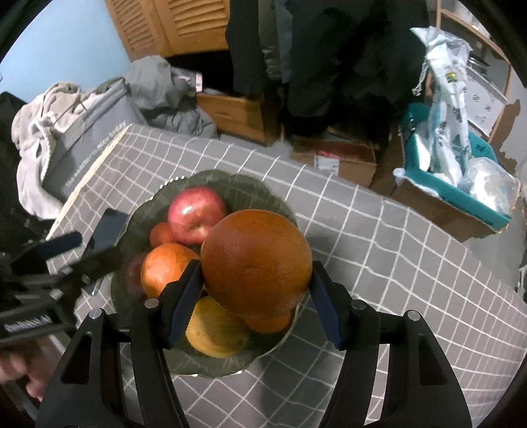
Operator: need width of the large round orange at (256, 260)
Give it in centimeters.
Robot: ~6.0 cm
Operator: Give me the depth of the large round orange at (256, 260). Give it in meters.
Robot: ~0.090 m
